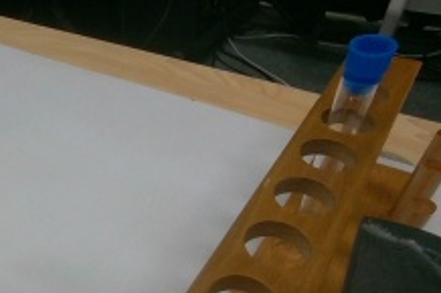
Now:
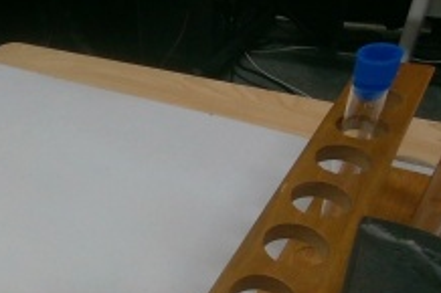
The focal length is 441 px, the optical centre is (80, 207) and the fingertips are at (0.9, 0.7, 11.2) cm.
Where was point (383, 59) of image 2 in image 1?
[376, 52]
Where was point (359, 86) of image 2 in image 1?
[349, 79]
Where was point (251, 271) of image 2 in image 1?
[231, 271]
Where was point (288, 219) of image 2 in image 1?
[270, 216]
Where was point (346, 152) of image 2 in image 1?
[331, 147]
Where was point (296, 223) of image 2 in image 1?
[278, 221]
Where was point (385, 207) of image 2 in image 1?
[367, 205]
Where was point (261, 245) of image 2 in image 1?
[242, 244]
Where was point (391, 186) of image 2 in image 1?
[372, 183]
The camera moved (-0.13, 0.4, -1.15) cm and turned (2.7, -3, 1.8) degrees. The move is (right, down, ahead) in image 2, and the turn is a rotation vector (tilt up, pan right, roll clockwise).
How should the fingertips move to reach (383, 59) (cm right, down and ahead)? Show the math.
In image 1: (376, 52)
Lens distortion: small
Corrected for the turn = (376, 52) rotated by (-2.7, 3, -1.8) degrees = (401, 60)
Shift in x = 401 - 383 = 18 px
Pixels from centre = 401 - 80 = 321 px
Depth = (focal length * move right - pixels from centre * move ahead) / shift = (441 * (-0.13) - 321 * (-1.15)) / 18 = (-57.33 - (-369.15)) / 18 = 311.82 / 18 = 17.3 cm
Right of the camera = (x - centre x) * depth / focal length = (383 - 80) * 17.3 / 441 = 11.9 cm
Down from the camera = (y - centre y) * depth / focal length = (59 - 207) * 17.3 / 441 = -5.8 cm
Offset = (right, down, depth) - fingertips = (11.9, -5.8, 17.3) - (0.9, 0.7, 11.2) = (11.0, -6.5, 6.1) cm
Would the fingertips close on that exact spot? no
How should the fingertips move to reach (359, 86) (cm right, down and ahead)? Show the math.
In image 1: (349, 79)
Lens distortion: small
Corrected for the turn = (349, 79) rotated by (-2.7, 3, -1.8) degrees = (374, 88)
Shift in x = 374 - 359 = 15 px
Pixels from centre = 374 - 80 = 294 px
Depth = (focal length * move right - pixels from centre * move ahead) / shift = (441 * (-0.13) - 294 * (-1.15)) / 15 = (-57.33 - (-338.1)) / 15 = 280.77 / 15 = 18.7 cm
Right of the camera ≈ 12.0 cm
Down from the camera ≈ -5.2 cm
Offset = (right, down, depth) - fingertips = (12.0, -5.2, 18.7) - (0.9, 0.7, 11.2) = (11.1, -5.9, 7.5) cm
Would the fingertips close on that exact spot? no
